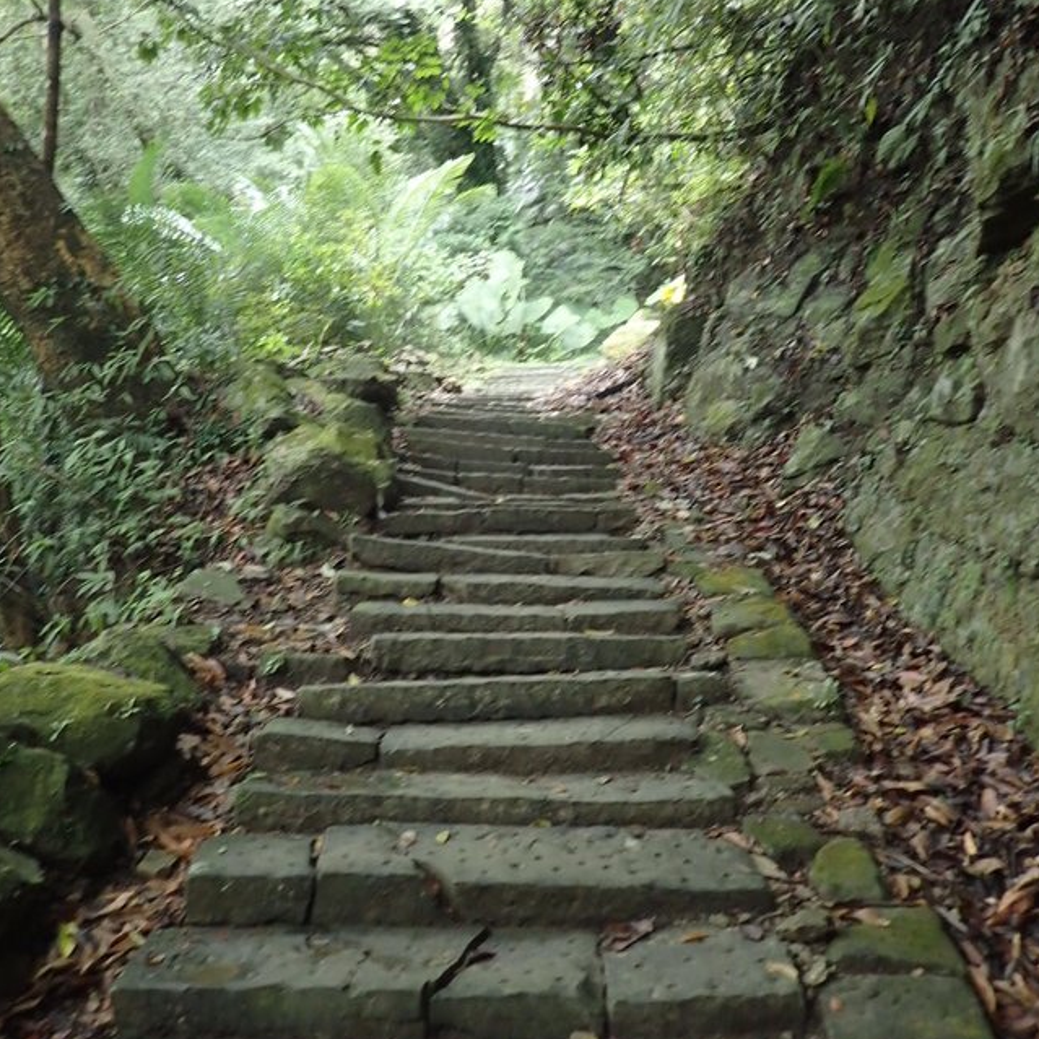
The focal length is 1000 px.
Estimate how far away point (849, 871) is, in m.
2.939
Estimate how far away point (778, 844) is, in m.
3.127
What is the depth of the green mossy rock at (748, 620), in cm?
435.9
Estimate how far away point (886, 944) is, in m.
2.664
